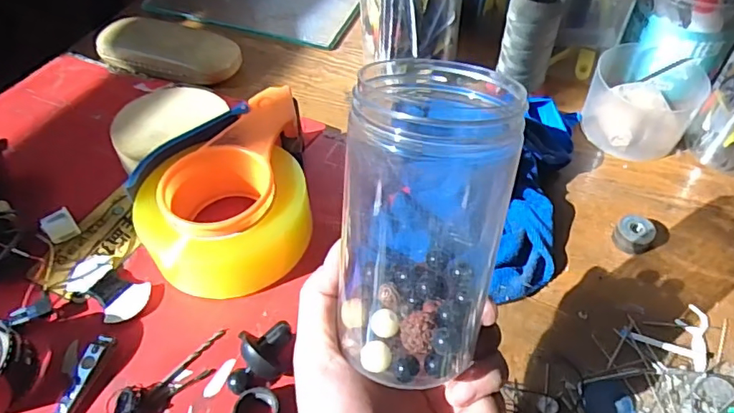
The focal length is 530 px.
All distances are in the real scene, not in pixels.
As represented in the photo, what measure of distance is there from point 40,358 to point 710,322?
0.462m

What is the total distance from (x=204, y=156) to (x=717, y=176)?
0.449 m

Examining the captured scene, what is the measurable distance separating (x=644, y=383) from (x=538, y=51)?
1.019ft

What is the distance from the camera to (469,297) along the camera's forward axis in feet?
0.774

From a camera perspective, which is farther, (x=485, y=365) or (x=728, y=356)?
(x=728, y=356)

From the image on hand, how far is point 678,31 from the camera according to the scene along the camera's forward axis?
0.485 meters

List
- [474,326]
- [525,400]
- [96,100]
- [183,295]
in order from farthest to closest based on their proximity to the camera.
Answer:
1. [96,100]
2. [183,295]
3. [525,400]
4. [474,326]

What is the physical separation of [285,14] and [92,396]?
601 millimetres

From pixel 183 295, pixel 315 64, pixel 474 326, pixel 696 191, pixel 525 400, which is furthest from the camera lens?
pixel 315 64

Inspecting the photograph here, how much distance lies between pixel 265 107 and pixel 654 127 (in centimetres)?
35.3

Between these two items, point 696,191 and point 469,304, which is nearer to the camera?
point 469,304

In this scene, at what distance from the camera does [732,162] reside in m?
0.467

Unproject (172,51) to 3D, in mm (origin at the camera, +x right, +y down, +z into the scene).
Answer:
(-199, -158, 559)

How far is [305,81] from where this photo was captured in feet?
1.885

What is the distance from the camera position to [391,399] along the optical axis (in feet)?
0.759

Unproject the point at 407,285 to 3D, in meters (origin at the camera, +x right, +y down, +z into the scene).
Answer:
(0.019, 0.036, 0.243)

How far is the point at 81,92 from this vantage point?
54.7 centimetres

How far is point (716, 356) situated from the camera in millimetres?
363

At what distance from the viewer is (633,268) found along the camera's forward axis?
41.5 centimetres

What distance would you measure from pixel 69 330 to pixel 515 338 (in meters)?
0.307

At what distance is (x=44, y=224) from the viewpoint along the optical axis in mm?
404

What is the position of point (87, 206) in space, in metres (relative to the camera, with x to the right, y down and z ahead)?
(-0.229, 0.001, 0.449)
